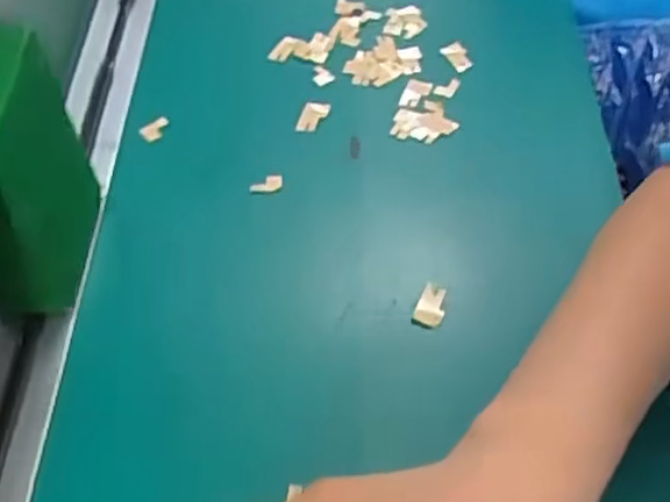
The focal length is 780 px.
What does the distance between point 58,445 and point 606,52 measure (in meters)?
0.635

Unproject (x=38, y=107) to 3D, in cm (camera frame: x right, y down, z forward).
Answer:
(-13.7, -6.5, 40.2)

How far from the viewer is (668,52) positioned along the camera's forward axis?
2.684 ft

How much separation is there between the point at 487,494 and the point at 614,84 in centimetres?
69.0

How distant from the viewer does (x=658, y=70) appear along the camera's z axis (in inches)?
32.27

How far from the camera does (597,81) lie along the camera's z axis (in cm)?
82.6

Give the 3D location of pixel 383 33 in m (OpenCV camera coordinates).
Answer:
(0.036, -0.148, 0.573)

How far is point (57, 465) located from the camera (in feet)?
1.776

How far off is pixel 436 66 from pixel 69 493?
0.388 metres

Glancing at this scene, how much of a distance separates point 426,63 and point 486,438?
13.84 inches

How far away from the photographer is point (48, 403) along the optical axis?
425 millimetres

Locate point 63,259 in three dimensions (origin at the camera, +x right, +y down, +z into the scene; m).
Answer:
(-0.135, 0.007, 0.417)

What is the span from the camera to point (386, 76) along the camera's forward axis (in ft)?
1.785

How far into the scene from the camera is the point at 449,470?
0.240m

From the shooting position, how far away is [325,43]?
1.832 ft

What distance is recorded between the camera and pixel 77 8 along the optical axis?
30.45 inches
